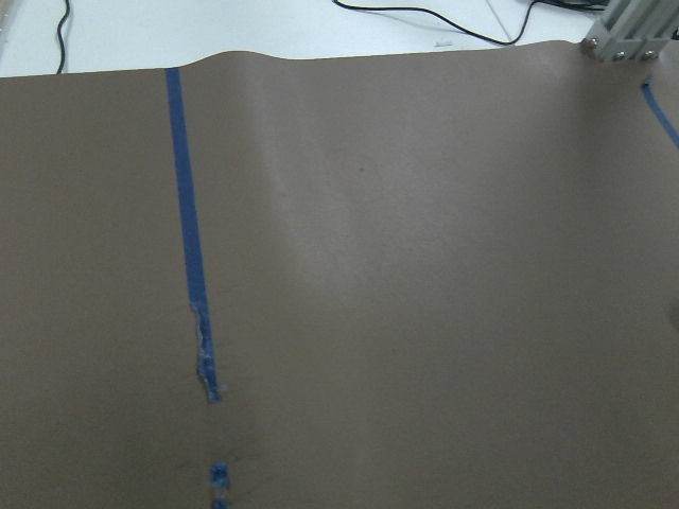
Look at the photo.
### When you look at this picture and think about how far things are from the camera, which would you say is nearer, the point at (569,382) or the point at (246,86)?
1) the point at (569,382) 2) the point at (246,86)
1

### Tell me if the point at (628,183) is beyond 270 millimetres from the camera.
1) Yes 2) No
1

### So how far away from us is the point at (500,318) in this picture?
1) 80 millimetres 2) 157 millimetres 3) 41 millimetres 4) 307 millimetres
4

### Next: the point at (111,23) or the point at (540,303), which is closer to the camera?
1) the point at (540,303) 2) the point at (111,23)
1

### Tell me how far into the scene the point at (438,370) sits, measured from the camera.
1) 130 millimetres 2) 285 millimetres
2

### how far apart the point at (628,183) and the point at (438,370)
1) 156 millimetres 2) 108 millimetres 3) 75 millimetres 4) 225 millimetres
4

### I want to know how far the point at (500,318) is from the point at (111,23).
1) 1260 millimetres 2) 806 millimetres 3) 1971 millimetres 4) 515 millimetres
4

